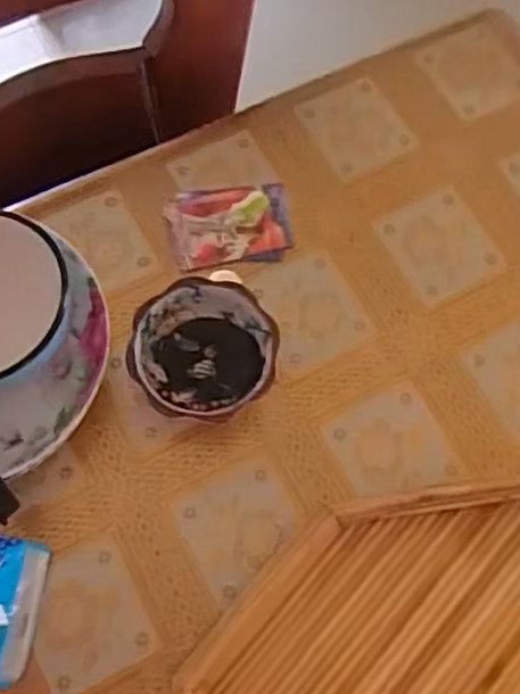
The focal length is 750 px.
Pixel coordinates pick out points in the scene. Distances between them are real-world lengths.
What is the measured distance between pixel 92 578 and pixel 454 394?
0.957ft

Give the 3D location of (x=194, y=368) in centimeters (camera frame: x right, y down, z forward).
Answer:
(-4.9, 1.6, 54.9)

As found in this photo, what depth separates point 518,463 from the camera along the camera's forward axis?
1.811ft

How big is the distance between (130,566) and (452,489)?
22.3 cm

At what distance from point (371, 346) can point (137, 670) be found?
0.28 metres

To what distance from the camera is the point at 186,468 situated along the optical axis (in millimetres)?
534

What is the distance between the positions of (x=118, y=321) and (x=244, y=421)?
0.403ft

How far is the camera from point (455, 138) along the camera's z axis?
64.9 centimetres

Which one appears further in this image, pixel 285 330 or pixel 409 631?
pixel 285 330

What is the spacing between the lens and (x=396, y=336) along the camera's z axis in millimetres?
578

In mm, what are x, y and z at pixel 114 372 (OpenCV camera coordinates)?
(-108, 19, 549)

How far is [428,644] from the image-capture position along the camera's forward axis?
49.0 cm

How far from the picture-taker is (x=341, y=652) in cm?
48.5

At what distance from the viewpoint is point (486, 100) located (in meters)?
0.67

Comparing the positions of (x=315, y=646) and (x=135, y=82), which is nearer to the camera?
(x=315, y=646)

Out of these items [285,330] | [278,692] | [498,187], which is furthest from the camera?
[498,187]

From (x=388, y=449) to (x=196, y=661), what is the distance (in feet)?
0.65

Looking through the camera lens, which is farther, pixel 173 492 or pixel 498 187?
pixel 498 187

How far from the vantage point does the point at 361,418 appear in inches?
21.82

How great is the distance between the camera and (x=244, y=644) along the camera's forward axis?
0.48 m

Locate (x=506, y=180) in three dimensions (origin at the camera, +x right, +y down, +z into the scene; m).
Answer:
(0.201, -0.136, 0.633)

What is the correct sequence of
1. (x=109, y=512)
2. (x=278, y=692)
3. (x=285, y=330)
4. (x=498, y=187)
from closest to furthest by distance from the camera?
(x=278, y=692) → (x=109, y=512) → (x=285, y=330) → (x=498, y=187)

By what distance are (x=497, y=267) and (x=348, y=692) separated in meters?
0.33
